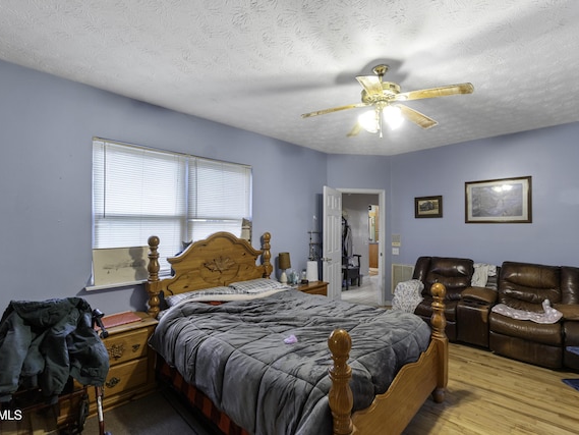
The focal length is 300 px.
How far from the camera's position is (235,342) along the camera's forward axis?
2033 mm

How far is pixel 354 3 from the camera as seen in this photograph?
65.4 inches

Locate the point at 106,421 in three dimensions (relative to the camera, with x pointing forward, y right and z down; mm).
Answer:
(2288, -1384, 1539)

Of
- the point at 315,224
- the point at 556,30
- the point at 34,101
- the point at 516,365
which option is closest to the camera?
the point at 556,30

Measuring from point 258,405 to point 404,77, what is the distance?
261 centimetres

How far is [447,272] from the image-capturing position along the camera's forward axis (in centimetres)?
430

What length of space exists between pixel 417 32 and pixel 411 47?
0.17m

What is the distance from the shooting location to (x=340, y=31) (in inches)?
74.5

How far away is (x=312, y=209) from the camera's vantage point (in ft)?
16.0

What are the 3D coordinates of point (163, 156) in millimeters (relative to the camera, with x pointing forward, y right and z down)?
(3176, -1327, -643)

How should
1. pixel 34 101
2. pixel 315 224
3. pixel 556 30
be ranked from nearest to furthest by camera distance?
1. pixel 556 30
2. pixel 34 101
3. pixel 315 224

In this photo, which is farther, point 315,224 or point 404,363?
point 315,224

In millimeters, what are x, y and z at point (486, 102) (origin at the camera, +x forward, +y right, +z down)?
(3003, 2003, -1166)

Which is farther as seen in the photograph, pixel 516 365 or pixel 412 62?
pixel 516 365

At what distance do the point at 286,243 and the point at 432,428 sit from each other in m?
2.74

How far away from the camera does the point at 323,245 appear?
4801 millimetres

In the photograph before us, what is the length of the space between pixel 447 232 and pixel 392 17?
3854mm

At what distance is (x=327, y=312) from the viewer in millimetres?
2720

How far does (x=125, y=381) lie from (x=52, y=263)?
115cm

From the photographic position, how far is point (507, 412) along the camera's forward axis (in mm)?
2361

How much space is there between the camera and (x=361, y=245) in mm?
8601

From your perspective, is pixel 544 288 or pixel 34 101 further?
pixel 544 288

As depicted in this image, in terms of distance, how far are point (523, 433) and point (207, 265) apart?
300 cm
